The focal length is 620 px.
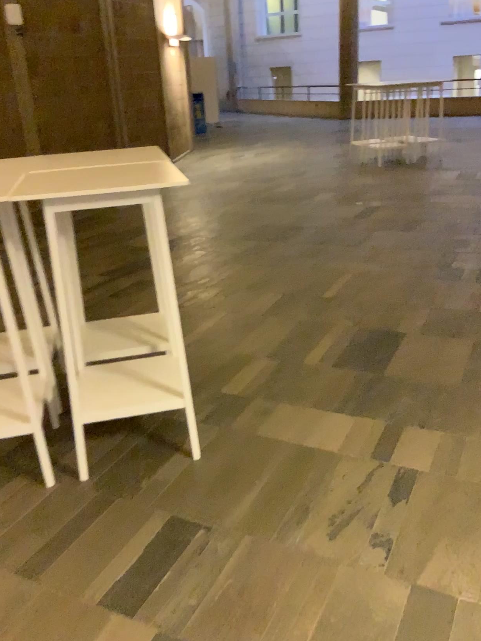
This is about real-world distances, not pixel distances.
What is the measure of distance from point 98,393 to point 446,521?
145 cm

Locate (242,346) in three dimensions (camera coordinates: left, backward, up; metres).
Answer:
(-0.01, -3.70, -0.16)

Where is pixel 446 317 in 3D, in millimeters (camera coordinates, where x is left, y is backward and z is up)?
(-1295, -3934, 19)

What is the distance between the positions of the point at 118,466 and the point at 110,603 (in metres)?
0.75

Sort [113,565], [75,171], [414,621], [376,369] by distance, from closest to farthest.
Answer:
[414,621] → [113,565] → [75,171] → [376,369]

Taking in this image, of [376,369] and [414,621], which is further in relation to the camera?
[376,369]

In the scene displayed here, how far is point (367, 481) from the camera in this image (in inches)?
95.9

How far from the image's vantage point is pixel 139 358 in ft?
9.70

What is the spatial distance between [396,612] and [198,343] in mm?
2174

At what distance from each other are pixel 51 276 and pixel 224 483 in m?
1.12

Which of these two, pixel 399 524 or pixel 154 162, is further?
pixel 154 162

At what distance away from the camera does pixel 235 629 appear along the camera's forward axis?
1825 mm

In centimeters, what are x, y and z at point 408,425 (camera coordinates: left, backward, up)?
(-75, -279, -47)

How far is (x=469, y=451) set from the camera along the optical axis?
256cm

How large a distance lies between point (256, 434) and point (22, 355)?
1061 mm

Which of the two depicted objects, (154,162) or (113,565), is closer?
(113,565)

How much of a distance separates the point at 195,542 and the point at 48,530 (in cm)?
55

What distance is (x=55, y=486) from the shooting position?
254 centimetres

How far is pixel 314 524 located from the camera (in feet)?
7.29

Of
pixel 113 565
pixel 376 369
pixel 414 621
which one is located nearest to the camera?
pixel 414 621

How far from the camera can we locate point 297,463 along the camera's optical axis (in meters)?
2.58

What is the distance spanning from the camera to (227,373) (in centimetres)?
339

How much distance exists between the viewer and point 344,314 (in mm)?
4062
